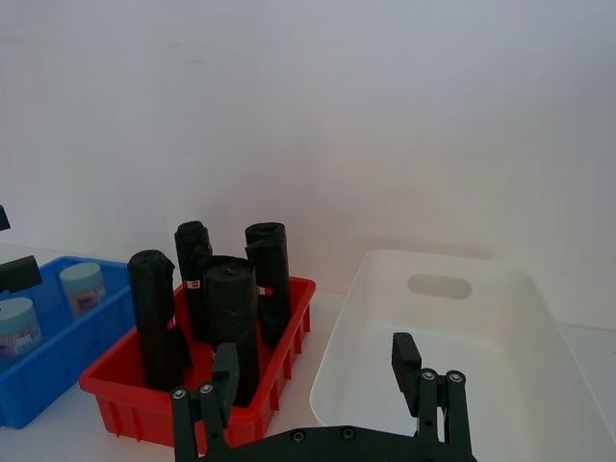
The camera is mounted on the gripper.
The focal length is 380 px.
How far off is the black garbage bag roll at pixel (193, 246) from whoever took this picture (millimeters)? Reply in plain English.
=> Around 449 mm.
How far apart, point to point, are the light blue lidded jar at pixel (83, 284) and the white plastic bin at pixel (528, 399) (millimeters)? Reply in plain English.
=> I get 544 mm.
